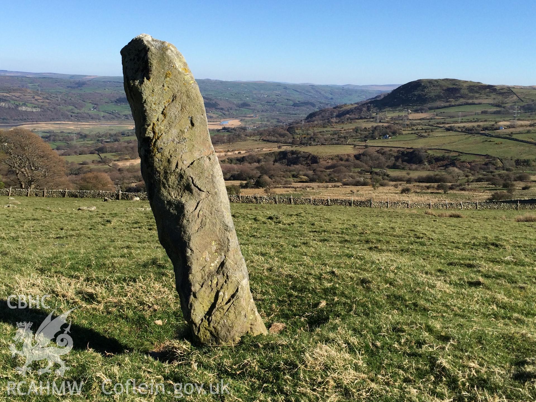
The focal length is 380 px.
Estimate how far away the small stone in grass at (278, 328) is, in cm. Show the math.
Edge pixels: (269, 328), (284, 328)
Physical size: about 33.0 cm
Size in the image = 284 - 269 = 15 px
Depth = focal length * physical size / size in the image = 380 * 33.0 / 15 = 836.0 cm
